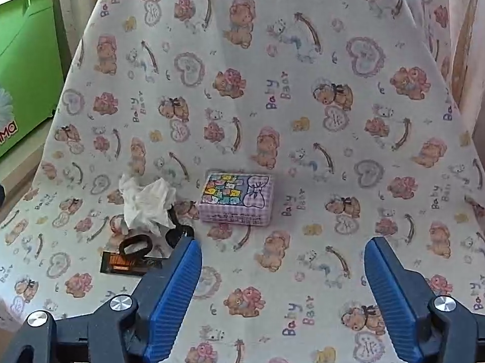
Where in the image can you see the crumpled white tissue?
[145, 200]
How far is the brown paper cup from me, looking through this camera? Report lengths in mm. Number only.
not found
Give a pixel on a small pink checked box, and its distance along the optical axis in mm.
[237, 198], 300 mm
